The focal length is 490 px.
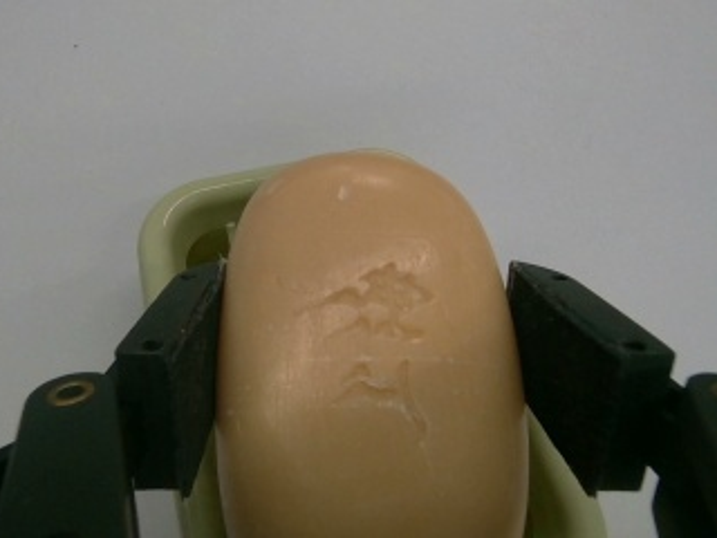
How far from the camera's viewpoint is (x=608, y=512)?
127 millimetres

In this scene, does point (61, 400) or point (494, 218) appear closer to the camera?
point (61, 400)

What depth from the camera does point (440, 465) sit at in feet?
0.243

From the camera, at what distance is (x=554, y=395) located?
0.275 ft

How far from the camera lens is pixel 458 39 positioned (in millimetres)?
220

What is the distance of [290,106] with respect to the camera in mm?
189

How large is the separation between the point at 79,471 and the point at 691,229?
206 millimetres

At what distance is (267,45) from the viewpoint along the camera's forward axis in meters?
0.203

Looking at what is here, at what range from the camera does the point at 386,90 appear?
0.655ft

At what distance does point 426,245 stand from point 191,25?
0.175 meters

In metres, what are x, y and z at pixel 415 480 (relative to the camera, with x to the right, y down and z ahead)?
(0.008, 0.031, 0.073)

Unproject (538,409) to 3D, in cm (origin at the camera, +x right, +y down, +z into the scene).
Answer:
(3.1, 2.5, 8.8)

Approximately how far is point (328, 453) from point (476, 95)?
174 mm

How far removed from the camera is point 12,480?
4.8 centimetres

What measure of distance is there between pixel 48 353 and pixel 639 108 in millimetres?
241

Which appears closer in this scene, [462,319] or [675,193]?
[462,319]
